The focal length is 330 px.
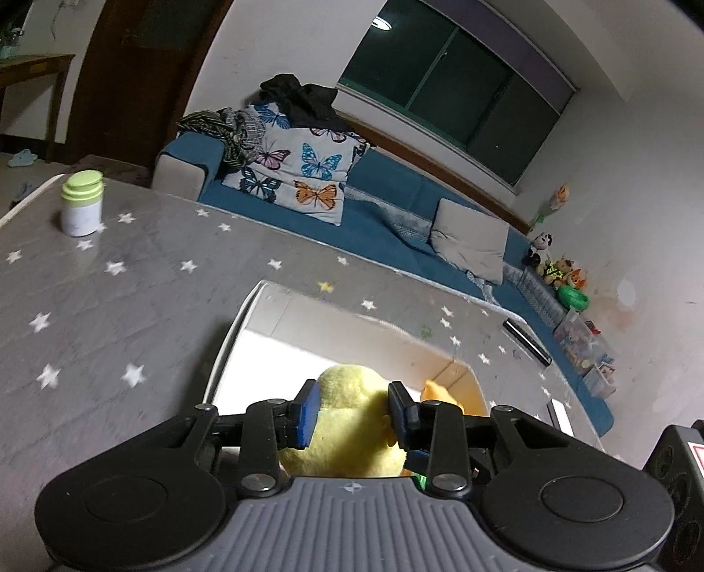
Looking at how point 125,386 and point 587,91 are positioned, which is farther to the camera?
point 587,91

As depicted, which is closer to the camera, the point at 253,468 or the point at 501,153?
the point at 253,468

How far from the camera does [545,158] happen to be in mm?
2510

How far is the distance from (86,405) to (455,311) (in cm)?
64.8

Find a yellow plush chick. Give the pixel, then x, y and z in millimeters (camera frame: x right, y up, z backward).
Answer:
(347, 431), at (-3, -52, -134)

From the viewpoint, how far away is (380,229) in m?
1.822

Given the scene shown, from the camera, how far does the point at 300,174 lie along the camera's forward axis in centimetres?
146.4

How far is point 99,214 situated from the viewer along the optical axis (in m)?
0.330

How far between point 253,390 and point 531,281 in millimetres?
2459

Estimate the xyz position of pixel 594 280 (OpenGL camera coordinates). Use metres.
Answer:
(1.781, 0.219, -1.948)

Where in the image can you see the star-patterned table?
[110,286]

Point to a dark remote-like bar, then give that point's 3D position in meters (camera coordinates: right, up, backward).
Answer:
[526, 341], at (0.424, -0.079, -0.729)

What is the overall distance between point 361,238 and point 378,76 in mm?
1555

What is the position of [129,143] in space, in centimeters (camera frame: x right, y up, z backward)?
(-149.4, 110.1, -157.7)

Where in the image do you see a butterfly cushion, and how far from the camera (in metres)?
[304, 175], 1.473 metres

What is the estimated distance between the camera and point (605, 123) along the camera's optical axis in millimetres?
1883

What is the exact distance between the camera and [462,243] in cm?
203.8

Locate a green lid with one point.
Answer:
[81, 203]

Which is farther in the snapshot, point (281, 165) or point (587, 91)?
point (587, 91)

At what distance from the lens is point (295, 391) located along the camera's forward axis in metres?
0.324

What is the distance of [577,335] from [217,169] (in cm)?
225.7

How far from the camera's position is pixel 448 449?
0.075 m

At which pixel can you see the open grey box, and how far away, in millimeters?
[232, 334], 257 millimeters
